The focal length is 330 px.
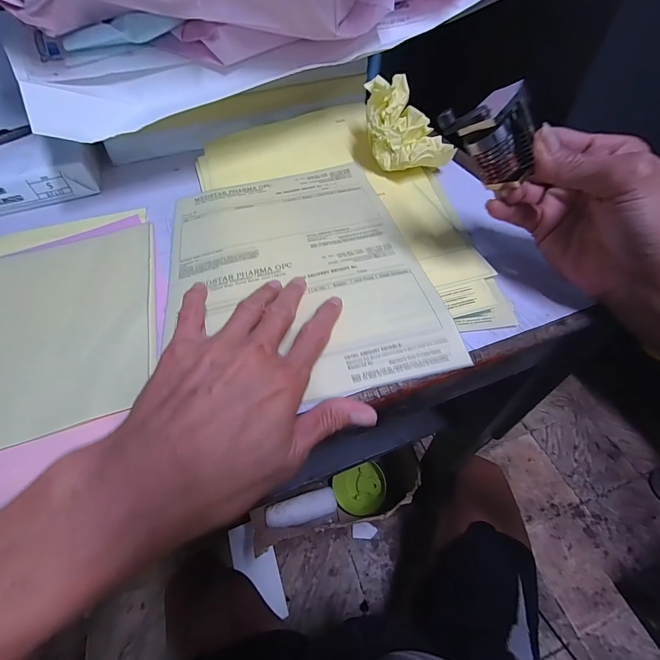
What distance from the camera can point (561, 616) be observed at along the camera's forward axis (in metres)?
0.738

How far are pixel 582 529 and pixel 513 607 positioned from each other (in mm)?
504

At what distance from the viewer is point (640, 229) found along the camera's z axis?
0.192 metres

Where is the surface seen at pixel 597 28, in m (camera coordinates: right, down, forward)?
(0.277, -0.313, 0.341)

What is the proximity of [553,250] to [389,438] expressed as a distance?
35.0 cm

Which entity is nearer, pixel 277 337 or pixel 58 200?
pixel 277 337

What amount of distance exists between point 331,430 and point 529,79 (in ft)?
1.627

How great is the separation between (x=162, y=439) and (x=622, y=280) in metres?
0.288

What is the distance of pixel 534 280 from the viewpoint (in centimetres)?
27.0

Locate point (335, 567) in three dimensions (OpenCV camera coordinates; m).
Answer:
(0.013, 0.582, 0.805)

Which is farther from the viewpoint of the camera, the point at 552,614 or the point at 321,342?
the point at 552,614

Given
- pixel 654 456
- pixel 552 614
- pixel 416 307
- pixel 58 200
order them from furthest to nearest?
pixel 654 456 → pixel 552 614 → pixel 58 200 → pixel 416 307

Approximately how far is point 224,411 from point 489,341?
0.187m

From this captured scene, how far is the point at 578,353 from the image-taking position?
3.429ft

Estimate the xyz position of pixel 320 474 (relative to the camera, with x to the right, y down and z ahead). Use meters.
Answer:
(-0.014, 0.214, 0.485)

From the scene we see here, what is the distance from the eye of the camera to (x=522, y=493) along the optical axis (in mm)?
890

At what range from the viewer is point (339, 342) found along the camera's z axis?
0.233m

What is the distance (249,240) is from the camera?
308 mm

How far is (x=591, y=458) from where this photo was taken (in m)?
0.946

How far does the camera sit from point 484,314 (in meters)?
0.248

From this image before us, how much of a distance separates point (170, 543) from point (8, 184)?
428 mm

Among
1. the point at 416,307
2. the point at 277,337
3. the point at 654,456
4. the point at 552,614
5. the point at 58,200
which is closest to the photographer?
the point at 277,337

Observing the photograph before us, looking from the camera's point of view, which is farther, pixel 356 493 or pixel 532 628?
pixel 356 493
